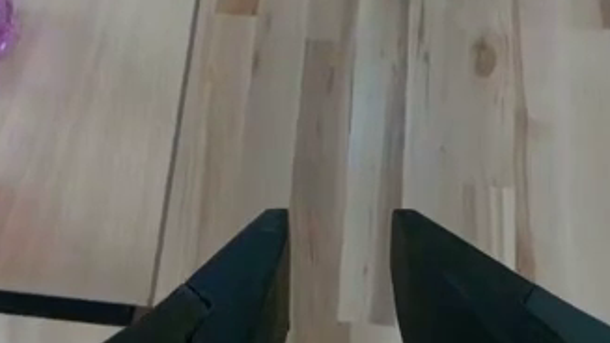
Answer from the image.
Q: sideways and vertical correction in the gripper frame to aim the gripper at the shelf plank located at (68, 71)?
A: 147 mm left, then 35 mm down
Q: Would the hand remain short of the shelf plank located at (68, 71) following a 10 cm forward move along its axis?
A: Yes
